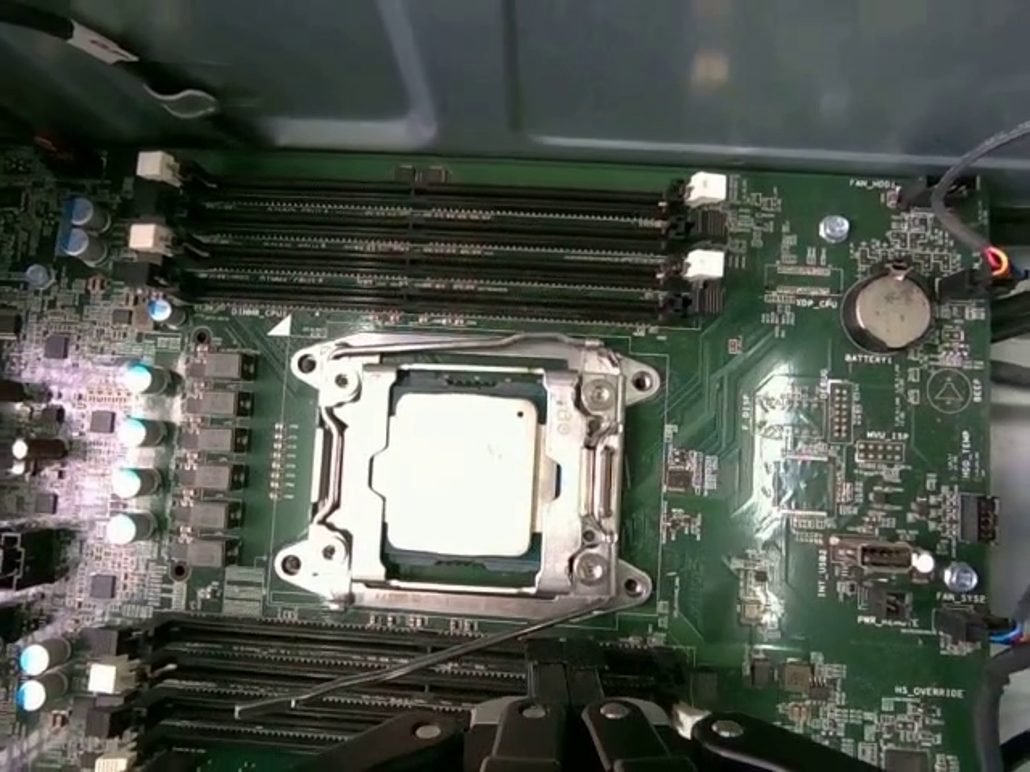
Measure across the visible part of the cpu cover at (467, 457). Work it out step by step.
Physical size ≈ 7.5 cm
Endpoints: (461, 615), (472, 337)
Size in pixels = √((472 - 461)² + (615 - 337)²) = 278 px
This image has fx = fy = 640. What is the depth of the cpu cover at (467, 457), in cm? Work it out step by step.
Depth = focal length · physical size / size in pixels = 640 · 7.5 / 278 = 17.3 cm
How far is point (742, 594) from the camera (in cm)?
17.2
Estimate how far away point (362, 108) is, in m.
0.170
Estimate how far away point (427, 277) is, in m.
0.180
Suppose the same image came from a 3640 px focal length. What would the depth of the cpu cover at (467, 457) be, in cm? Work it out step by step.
Depth = focal length · physical size / size in pixels = 3640 · 7.5 / 278 = 98.2 cm
